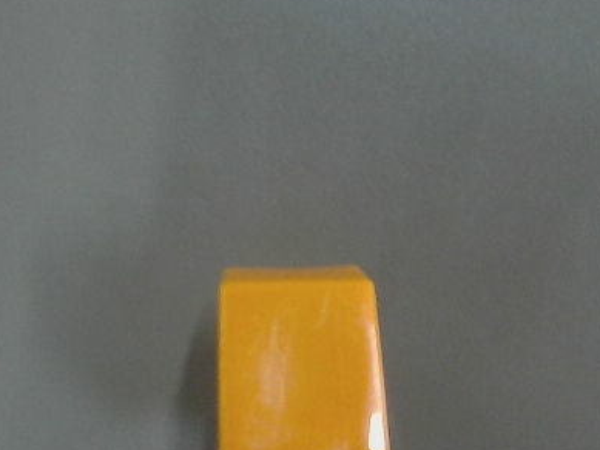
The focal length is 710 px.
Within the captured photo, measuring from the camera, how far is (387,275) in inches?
7.50

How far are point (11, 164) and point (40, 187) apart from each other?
0.01 metres

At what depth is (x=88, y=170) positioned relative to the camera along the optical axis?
7.27 inches

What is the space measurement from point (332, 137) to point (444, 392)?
2.85 inches

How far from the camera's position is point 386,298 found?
19.1 cm

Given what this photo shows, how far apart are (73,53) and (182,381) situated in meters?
0.09

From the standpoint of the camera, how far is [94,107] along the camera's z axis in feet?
0.60

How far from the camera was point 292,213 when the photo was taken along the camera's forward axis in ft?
0.62

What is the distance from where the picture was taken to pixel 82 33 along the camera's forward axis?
0.18 m

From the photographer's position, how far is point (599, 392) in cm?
19.5

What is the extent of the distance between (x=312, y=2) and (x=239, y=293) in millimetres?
83

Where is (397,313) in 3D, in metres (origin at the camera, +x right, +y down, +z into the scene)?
(0.025, 0.023, 0.191)

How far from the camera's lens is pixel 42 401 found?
0.19 m

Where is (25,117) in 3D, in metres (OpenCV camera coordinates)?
(-0.073, -0.028, 0.183)

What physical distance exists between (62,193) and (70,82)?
0.03 metres

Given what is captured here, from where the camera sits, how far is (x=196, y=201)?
0.613 ft

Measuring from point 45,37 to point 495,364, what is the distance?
14.6 centimetres

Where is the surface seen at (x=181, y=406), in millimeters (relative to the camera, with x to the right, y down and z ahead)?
(-31, 48, 190)
